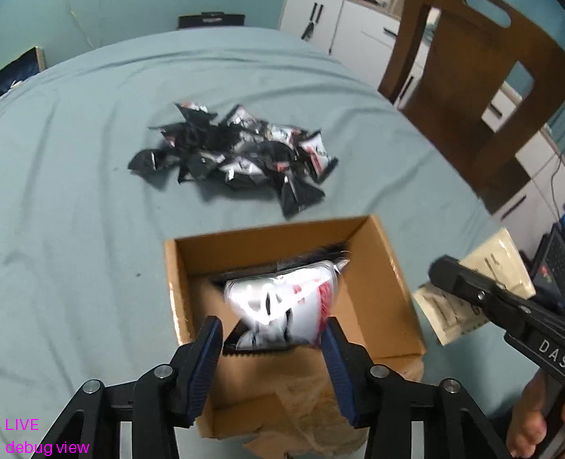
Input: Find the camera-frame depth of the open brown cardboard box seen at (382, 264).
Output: 20.8 cm
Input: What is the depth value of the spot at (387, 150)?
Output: 41.7 cm
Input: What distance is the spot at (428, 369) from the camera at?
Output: 22.0 cm
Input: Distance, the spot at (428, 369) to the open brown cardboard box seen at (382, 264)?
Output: 14.7 cm
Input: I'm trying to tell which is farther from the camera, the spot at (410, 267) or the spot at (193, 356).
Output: the spot at (410, 267)
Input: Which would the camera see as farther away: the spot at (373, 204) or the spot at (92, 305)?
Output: the spot at (373, 204)
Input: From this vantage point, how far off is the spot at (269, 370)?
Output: 19.6 cm
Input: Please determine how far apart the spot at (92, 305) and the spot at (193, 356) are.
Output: 17.5 cm
